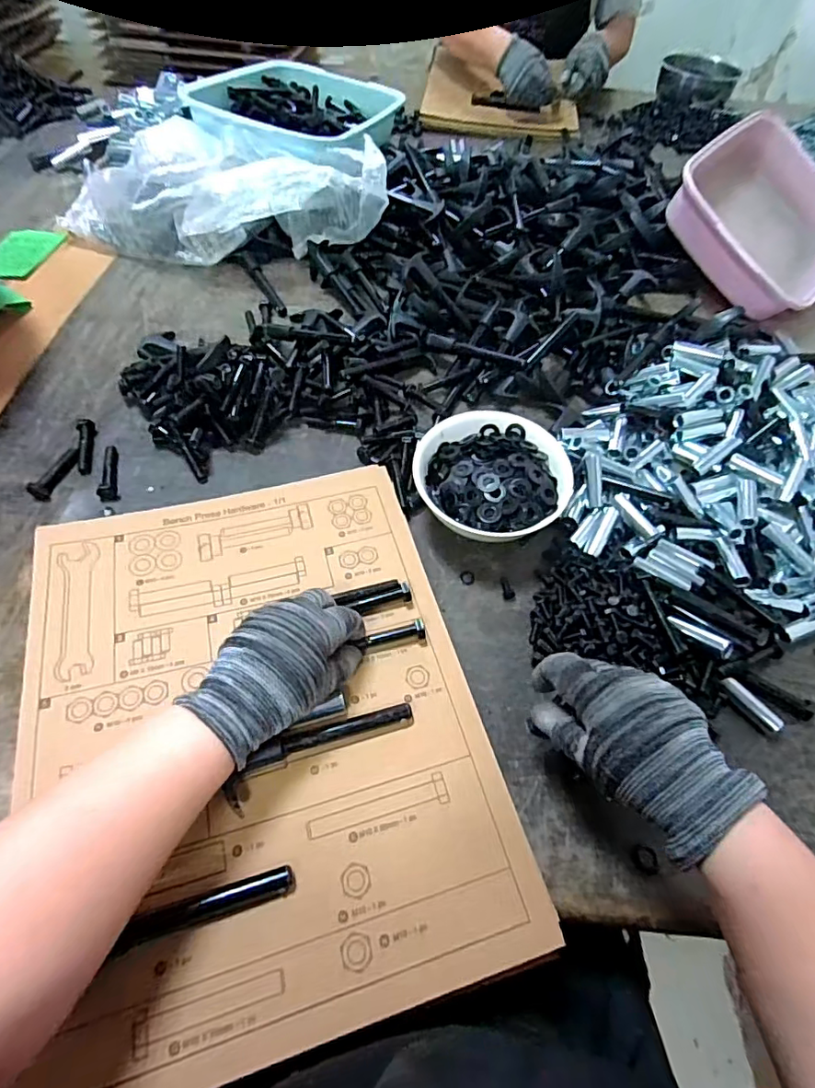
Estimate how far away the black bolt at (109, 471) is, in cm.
49.9
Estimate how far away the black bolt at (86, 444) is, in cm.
51.6
